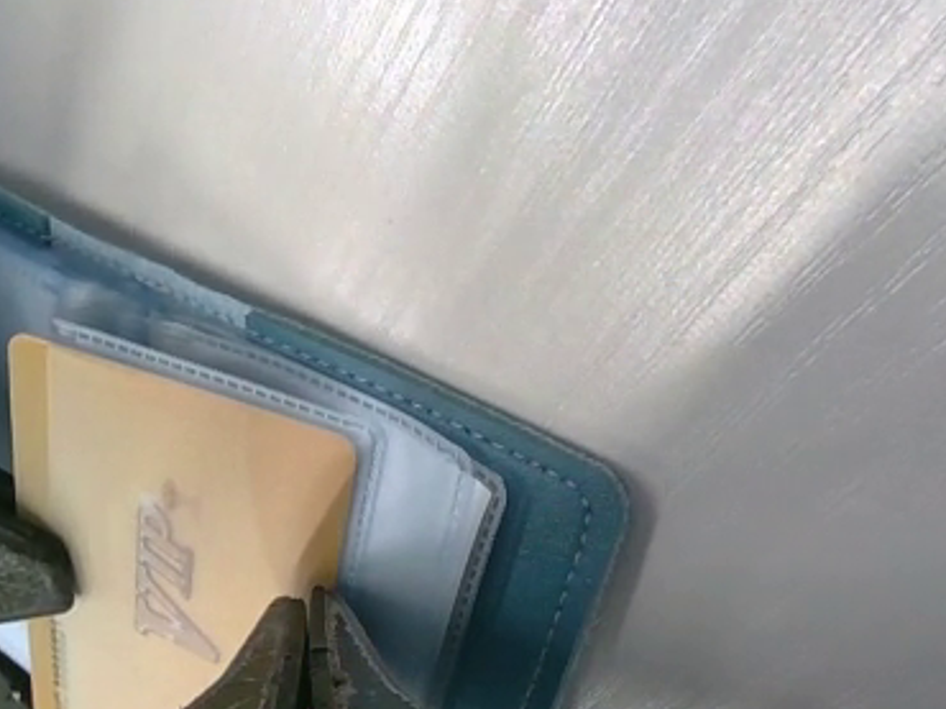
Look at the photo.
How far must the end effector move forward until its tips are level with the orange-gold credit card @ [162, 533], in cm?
1.2 centimetres
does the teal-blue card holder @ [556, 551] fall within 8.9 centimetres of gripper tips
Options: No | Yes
Yes
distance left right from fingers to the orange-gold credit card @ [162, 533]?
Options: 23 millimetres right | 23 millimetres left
23 millimetres left
